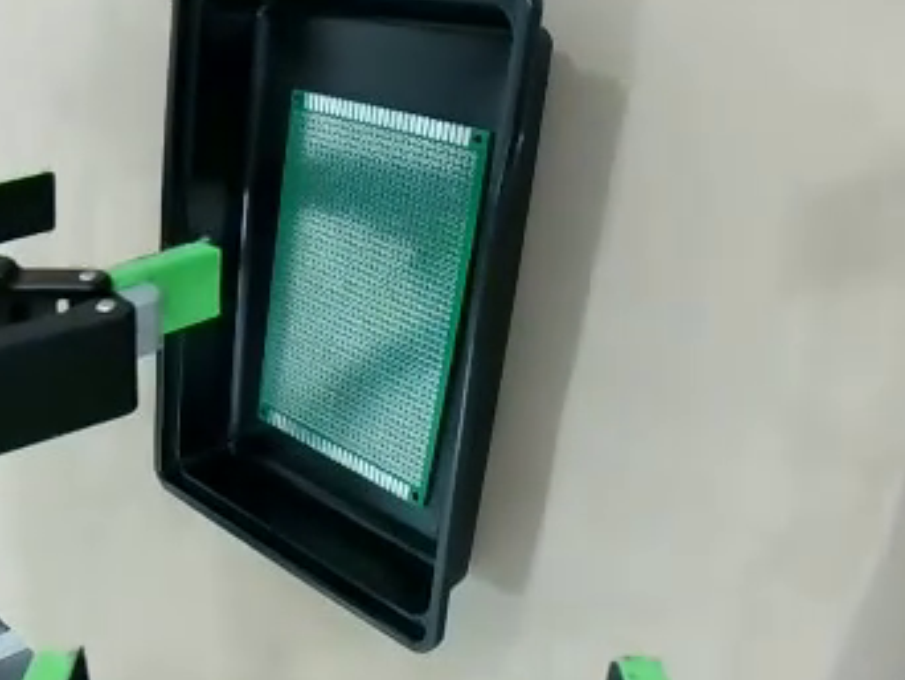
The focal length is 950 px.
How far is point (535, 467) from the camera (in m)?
0.272
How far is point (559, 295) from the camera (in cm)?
25.5
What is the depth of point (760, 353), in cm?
21.7
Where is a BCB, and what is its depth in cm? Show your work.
Pixel: (371, 297)
Edges: (333, 461), (394, 109)
Apparent span = √((394 - 333)² + (461 - 109)²) = 357 px
Real span ≈ 12.1 cm
Distance from the camera = focal length · real span / apparent span = 950 · 12.1 / 357 = 32.2 cm
